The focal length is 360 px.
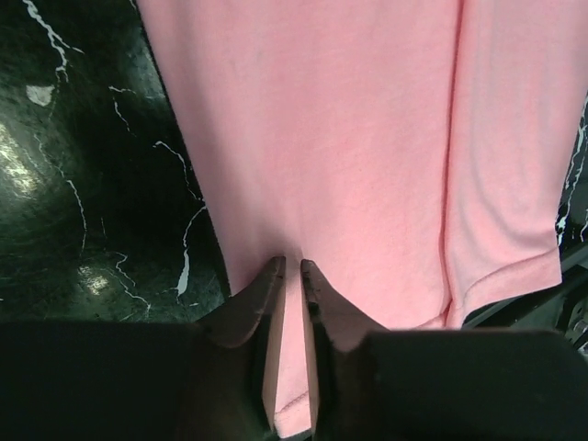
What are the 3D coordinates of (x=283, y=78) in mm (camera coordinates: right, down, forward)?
(-4, -48, 119)

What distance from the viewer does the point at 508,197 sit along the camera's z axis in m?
0.199

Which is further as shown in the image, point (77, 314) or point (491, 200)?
point (491, 200)

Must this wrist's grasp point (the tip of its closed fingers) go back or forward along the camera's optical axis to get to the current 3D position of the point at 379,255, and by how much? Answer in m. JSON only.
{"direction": "forward", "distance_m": 0.021}

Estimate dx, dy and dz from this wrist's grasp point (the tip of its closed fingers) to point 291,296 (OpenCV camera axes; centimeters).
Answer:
(0.0, 1.3, 0.8)

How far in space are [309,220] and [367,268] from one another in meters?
0.044

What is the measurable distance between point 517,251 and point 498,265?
16 millimetres

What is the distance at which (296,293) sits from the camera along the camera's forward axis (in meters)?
0.158

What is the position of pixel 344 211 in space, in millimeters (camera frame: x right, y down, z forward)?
(21, -5, 152)

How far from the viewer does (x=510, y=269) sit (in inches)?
8.84

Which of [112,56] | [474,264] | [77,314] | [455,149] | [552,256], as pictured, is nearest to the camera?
[112,56]

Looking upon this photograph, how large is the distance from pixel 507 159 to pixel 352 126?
101mm

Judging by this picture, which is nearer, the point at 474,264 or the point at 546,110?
the point at 546,110

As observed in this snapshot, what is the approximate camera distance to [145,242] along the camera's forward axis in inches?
4.87

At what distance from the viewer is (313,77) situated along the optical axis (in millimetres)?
123

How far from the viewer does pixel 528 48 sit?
16.1 centimetres

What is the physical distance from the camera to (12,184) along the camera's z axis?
100 millimetres

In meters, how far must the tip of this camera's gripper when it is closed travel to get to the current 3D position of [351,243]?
0.031

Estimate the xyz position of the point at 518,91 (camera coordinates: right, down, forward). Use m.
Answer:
(0.107, -0.063, 0.169)

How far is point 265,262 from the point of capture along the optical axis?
0.145m

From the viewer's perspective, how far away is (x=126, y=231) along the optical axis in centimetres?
11.9

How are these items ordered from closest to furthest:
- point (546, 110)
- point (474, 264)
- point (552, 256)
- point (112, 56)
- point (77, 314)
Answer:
point (112, 56) < point (77, 314) < point (546, 110) < point (474, 264) < point (552, 256)

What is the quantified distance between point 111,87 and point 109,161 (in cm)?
2.1

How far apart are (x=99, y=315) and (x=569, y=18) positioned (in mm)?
237

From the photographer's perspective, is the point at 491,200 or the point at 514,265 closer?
the point at 491,200

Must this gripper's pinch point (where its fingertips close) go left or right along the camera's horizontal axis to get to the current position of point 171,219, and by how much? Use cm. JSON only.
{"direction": "left", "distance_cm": 4.1}

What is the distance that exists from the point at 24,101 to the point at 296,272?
10.8 cm
